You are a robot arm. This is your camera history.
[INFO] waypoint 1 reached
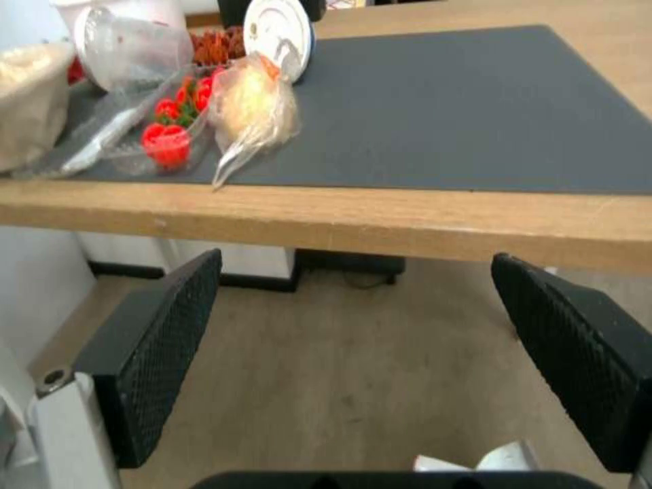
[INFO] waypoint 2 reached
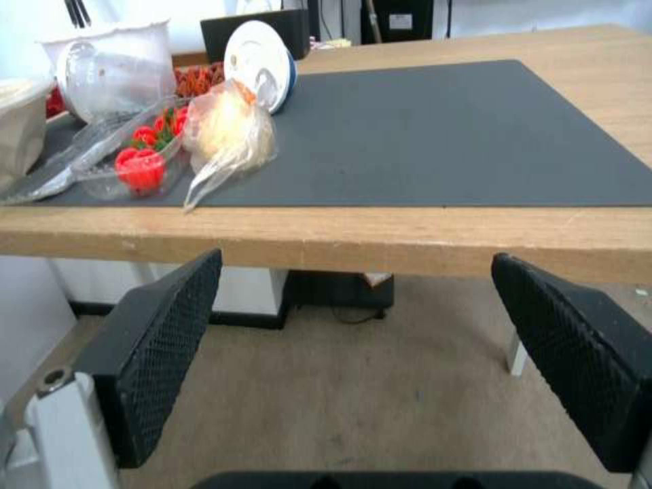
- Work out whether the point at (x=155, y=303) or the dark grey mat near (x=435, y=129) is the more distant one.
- The dark grey mat near (x=435, y=129).
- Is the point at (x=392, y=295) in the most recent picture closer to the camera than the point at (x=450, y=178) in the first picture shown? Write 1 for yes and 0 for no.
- 0
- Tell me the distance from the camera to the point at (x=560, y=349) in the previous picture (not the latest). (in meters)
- Around 0.087 meters.
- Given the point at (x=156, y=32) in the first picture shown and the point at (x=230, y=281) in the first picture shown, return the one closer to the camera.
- The point at (x=156, y=32) in the first picture shown.
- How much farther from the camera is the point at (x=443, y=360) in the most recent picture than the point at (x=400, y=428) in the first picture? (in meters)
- 0.171 meters.
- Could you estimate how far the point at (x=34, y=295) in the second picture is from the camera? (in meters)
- Around 1.171 meters.
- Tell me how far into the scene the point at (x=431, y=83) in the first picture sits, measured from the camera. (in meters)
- Around 0.370 meters.
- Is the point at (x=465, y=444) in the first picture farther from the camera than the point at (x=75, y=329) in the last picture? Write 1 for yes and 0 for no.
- 0
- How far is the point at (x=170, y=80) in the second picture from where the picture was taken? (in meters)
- Around 0.476 meters.
